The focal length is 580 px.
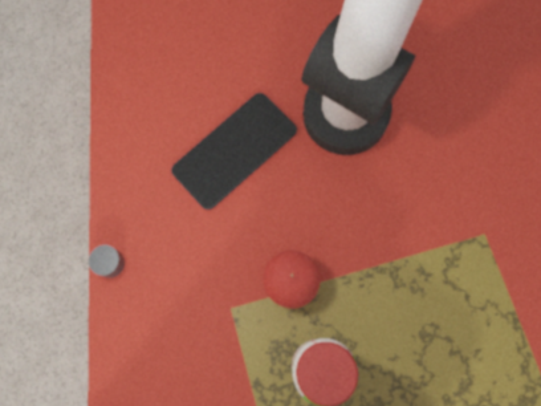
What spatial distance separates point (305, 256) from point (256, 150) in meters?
0.150

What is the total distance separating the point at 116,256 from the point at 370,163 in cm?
31.9

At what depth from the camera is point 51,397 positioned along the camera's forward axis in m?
1.463

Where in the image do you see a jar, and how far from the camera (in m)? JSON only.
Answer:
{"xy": [325, 372], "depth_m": 0.524}

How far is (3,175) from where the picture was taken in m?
1.599

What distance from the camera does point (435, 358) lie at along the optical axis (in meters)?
0.652

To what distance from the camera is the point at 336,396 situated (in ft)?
1.703

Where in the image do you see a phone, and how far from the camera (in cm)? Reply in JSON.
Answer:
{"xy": [234, 150], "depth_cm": 70.5}

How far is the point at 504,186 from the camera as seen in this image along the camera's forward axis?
69.5 centimetres

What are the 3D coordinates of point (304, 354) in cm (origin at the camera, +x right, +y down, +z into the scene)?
(3.0, 13.5, 52.8)

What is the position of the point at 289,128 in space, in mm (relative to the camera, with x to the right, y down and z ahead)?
(24, -92, 710)

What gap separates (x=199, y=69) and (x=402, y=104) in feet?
0.854

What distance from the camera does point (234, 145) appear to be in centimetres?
70.6

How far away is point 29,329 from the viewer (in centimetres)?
150.2

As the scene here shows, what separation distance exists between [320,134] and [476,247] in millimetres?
222

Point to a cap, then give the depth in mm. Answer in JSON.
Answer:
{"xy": [106, 262], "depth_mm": 656}

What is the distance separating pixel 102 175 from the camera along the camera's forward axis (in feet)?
2.328
